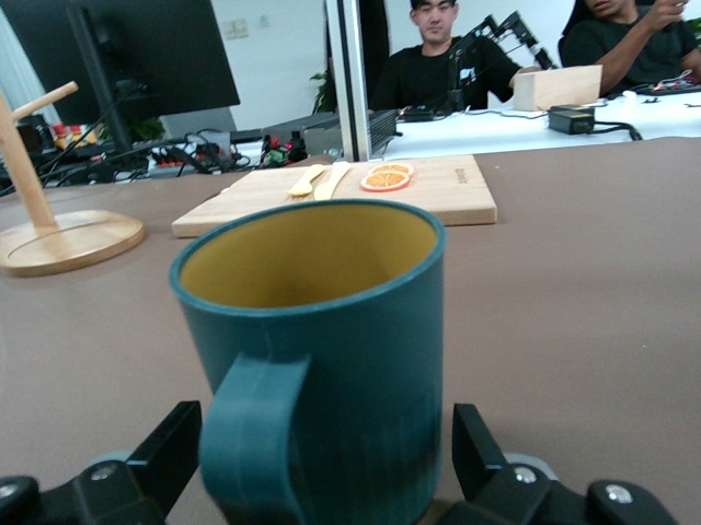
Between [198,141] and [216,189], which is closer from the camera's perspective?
[216,189]

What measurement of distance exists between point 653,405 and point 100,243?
0.47 m

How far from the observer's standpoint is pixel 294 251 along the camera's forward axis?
0.16m

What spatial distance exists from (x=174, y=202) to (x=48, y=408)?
0.42 m

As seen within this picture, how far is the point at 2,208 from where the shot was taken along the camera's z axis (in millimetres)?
699

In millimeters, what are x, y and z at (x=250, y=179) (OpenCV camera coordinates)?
(-146, -123, 597)

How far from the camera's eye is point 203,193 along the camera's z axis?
63.3 centimetres

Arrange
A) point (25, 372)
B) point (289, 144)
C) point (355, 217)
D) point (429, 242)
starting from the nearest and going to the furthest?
1. point (429, 242)
2. point (355, 217)
3. point (25, 372)
4. point (289, 144)

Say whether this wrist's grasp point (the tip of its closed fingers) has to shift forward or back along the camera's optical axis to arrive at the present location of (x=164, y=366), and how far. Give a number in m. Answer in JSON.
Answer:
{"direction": "forward", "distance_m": 0.079}

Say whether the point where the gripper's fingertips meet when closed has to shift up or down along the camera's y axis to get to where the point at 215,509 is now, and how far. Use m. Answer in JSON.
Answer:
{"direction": "down", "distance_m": 0.028}

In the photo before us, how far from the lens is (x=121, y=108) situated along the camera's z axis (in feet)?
3.26

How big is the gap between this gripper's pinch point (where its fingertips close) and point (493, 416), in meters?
0.07

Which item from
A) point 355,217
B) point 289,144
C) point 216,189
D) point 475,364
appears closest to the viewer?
point 355,217

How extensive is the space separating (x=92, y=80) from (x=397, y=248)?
3.415 ft

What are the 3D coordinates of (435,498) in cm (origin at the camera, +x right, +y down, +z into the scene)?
(3.0, 8.4, 15.3)

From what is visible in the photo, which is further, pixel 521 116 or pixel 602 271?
pixel 521 116

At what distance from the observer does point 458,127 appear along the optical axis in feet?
3.30

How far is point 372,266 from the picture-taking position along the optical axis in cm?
16.0

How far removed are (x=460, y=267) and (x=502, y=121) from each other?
0.82m

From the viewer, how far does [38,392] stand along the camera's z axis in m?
0.23

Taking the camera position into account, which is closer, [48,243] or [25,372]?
[25,372]

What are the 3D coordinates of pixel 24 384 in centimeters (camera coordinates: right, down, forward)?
(-18.9, 6.7, 24.2)

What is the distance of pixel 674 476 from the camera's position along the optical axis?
0.488ft

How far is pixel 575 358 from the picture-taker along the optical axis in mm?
210

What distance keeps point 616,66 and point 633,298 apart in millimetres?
1276

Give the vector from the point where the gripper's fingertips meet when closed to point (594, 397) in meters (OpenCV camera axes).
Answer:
(0.116, -0.005, 0.021)

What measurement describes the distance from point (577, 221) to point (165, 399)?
34.9 cm
